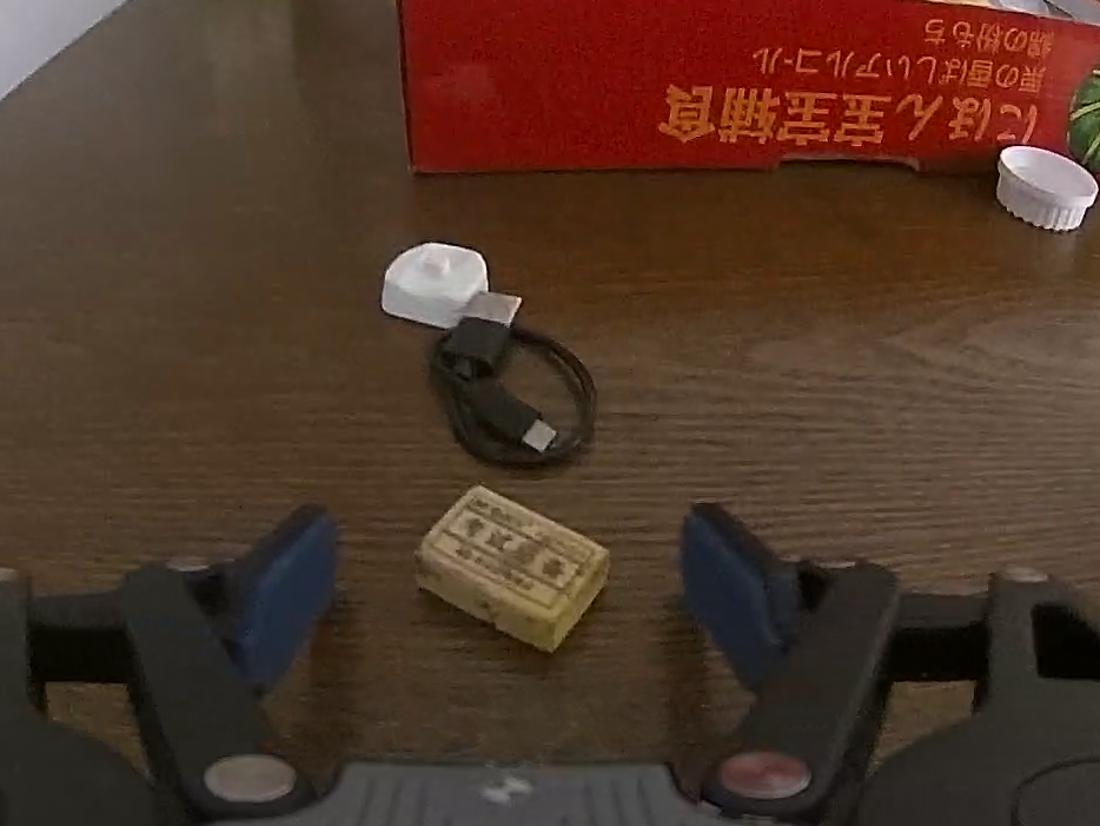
If this photo were rotated 360 degrees, which side would the red box seen at (755,80) be on, left or right?
right
At a constant speed, which of the white charger or the eraser would the camera reach later if heading straight for it?
the white charger
Does the eraser fail to be farther from the lens than the white charger?
yes
Compared with the eraser, does the white charger have more room between it and the photo's top edge?
no
Sweeping upward from the bottom border of the picture, would the eraser be reached after the white charger?
no
